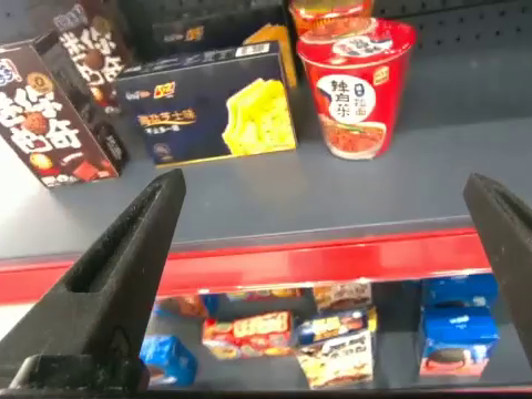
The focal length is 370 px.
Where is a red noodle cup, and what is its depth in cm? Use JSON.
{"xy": [354, 50], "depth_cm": 29.6}
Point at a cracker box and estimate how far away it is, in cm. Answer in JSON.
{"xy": [21, 82], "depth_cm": 32.6}
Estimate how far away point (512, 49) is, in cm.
44.9
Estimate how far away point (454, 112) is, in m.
0.38
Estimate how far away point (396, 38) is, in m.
0.30
